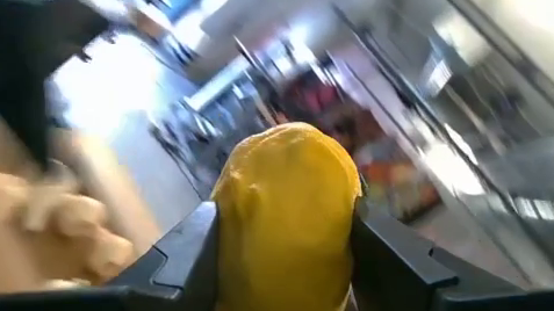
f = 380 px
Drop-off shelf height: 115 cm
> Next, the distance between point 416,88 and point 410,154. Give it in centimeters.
I get 87 cm.
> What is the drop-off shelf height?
The drop-off shelf height is 115 cm.
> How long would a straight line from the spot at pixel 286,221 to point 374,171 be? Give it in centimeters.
Somewhere around 455 cm.
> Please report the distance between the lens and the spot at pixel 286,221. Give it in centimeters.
Approximately 9 cm.
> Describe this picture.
A rounded, shiny yellow object is held between black gripper jaws, with a blurry, tilted indoor scene of metal racks and colorful items behind it.
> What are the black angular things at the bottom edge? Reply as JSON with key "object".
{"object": "gripper jaws"}
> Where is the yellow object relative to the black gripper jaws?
between the jaws
